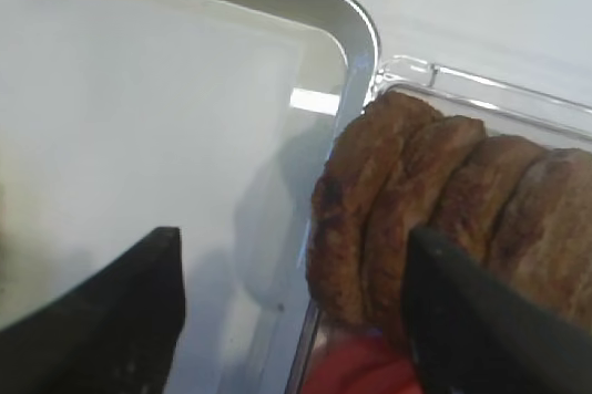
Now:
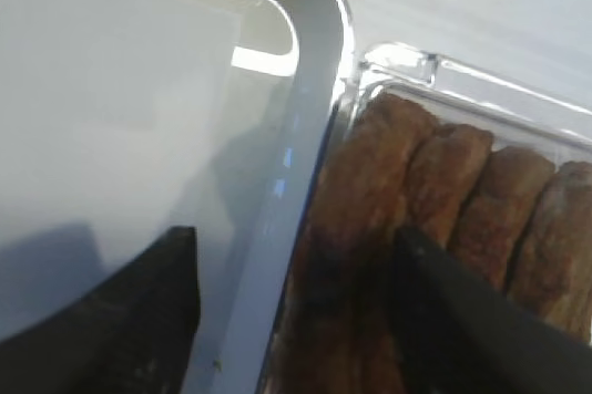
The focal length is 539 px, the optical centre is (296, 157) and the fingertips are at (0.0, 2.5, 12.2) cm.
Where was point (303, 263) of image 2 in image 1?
[318, 195]
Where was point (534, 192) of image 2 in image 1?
[518, 165]
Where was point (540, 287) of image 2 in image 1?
[518, 234]
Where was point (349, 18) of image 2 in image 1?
[378, 42]
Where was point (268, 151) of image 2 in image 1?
[322, 145]
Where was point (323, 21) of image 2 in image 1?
[361, 46]
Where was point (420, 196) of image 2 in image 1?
[413, 160]
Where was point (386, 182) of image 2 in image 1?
[380, 143]
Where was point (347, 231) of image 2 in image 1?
[348, 173]
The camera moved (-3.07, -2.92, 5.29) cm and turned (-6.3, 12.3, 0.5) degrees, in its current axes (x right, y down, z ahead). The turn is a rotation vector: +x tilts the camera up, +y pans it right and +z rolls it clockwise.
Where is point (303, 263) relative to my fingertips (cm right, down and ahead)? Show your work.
Same point in image 1: (318, 195)
Lens distortion: small
Without the rotation = (318, 195) rotated by (6.3, -12.3, -0.5) degrees = (201, 136)
Shift in y = 136 - 263 = -127 px
Pixels from centre = 136 - 157 = -21 px
Depth = (focal length × move down - pixels from centre × move ahead) / shift = (539 × (-2.92) - (-21) × 5.29) / (-127) = (-1573.88 - (-111.09)) / (-127) = -1462.79 / (-127) = 11.5 cm
Right of the camera = (x - centre x) × depth / focal length = (303 - 296) × 11.5 / 539 = 0.1 cm
Down from the camera = (y - centre y) × depth / focal length = (263 - 157) × 11.5 / 539 = 2.3 cm
From the fingertips = (right, down, depth) - fingertips = (0.1, 2.3, 11.5) - (0.0, 2.5, 12.2) = (0.1, -0.2, -0.7) cm
Is that point where the fingertips would close? yes
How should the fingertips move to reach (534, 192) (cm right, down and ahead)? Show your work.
Same point in image 1: (518, 165)
Lens distortion: small
Without the rotation = (518, 165) rotated by (6.3, -12.3, -0.5) degrees = (392, 105)
Shift in x = 392 - 534 = -142 px
Pixels from centre = 392 - 296 = 96 px
Depth = (focal length × move right - pixels from centre × move ahead) / shift = (539 × (-3.07) - 96 × 5.29) / (-142) = (-1654.73 - 507.84) / (-142) = -2162.57 / (-142) = 15.2 cm
Right of the camera = (x - centre x) × depth / focal length = (534 - 296) × 15.2 / 539 = 6.7 cm
Down from the camera = (y - centre y) × depth / focal length = (192 - 157) × 15.2 / 539 = 1.0 cm
From the fingertips = (right, down, depth) - fingertips = (6.7, 1.0, 15.2) - (0.0, 2.5, 12.2) = (6.7, -1.5, 3.0) cm
Is that point where the fingertips would close? no
